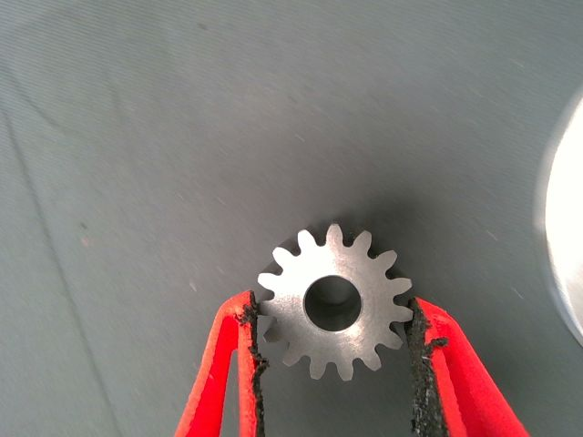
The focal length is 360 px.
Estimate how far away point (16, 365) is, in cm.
13.6
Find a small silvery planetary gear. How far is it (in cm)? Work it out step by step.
Pixel: (349, 263)
Opposite edges: (330, 226), (340, 377)
Size in pixels = √((340 - 330)² + (377 - 226)²) = 151 px
Actual size ≈ 4.1 cm
Depth = focal length × actual size / size in pixels = 360 × 4.1 / 151 = 9.8 cm
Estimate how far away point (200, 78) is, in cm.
12.1
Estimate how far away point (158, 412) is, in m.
0.131
